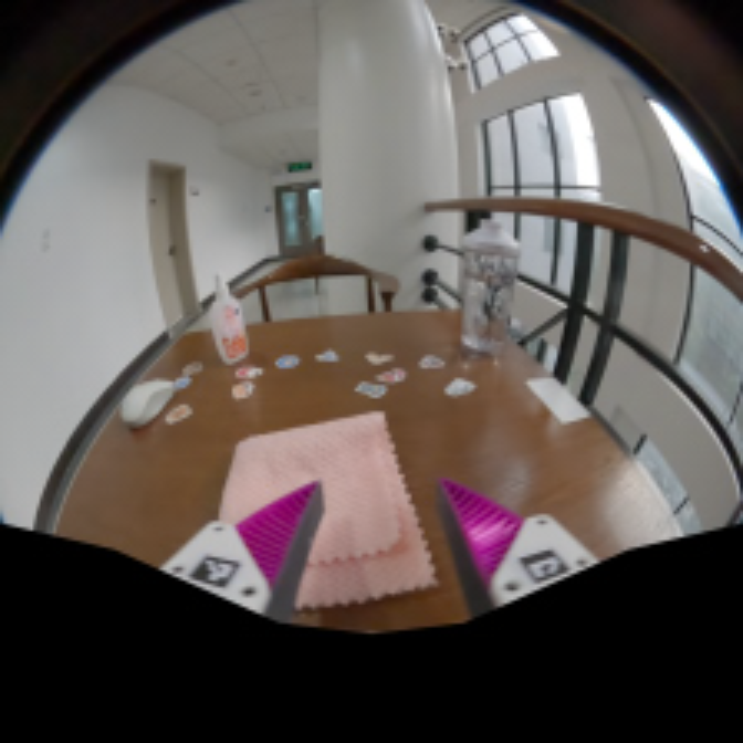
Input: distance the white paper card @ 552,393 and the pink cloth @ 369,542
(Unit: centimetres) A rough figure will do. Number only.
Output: 31
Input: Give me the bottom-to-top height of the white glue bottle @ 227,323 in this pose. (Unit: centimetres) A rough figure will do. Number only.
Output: 13
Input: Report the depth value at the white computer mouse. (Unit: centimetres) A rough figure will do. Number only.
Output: 30
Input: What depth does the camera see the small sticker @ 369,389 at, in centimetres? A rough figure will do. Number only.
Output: 37
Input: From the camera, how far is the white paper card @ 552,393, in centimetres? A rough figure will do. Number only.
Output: 34
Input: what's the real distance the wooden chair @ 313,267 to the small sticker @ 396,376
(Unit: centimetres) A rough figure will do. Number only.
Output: 83
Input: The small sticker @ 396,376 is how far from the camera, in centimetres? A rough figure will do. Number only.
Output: 39
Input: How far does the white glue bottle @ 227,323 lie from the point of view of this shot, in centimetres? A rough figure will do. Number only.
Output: 41
